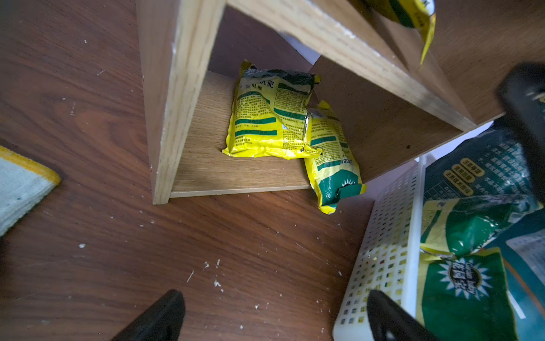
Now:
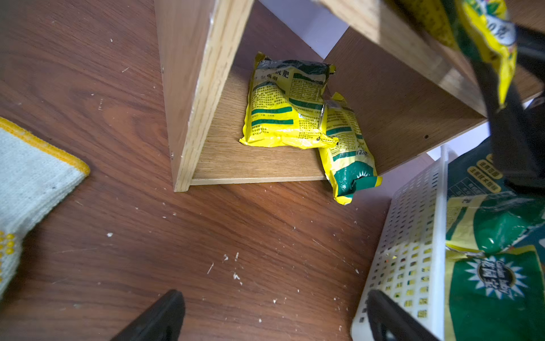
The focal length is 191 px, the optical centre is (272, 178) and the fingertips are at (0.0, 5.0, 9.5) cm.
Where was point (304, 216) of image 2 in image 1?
[288, 220]
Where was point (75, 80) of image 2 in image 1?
[45, 84]
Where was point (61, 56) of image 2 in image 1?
[29, 58]
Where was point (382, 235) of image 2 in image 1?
[365, 237]
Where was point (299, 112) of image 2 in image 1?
[283, 122]
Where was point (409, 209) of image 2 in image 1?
[389, 211]
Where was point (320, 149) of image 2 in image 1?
[305, 159]
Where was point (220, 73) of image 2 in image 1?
[189, 97]
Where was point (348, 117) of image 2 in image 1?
[333, 126]
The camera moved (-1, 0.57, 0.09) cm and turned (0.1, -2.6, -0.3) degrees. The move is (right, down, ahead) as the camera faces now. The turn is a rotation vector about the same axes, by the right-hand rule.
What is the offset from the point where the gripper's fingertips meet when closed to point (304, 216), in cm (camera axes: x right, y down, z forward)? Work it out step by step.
In image 1: (288, 220)
Lens distortion: small
Without the rotation = (288, 220) rotated by (-0.1, 2.6, 0.3) degrees = (297, 221)
Disparity in x = 297 - 304 = -7 px, too small to triangulate
Depth ~ 24.3 cm
Right of the camera ~ 4.1 cm
Down from the camera ~ 4.4 cm
Offset = (right, down, depth) - fingertips = (4.1, 4.4, 24.3) - (0.0, 5.0, 9.5) = (4.1, -0.6, 14.8) cm
Between the fingers? no
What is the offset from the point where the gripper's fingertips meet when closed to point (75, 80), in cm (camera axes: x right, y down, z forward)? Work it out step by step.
In image 1: (45, 84)
Lens distortion: small
Without the rotation = (45, 84) rotated by (-0.1, 2.6, 0.3) degrees = (65, 88)
Disparity in x = 65 - 75 = -10 px
Pixels from centre = 65 - 272 = -207 px
Depth = (focal length * move right - pixels from centre * move ahead) / disparity = (191 * (-1) - (-207) * 0.09) / (-10) = (-191 - (-18.63)) / (-10) = -172.37 / (-10) = 17.2 cm
Right of the camera ~ -17.8 cm
Down from the camera ~ -8.4 cm
Offset = (right, down, depth) - fingertips = (-17.8, -8.4, 17.2) - (0.0, 5.0, 9.5) = (-17.8, -13.4, 7.7) cm
Between the fingers? no
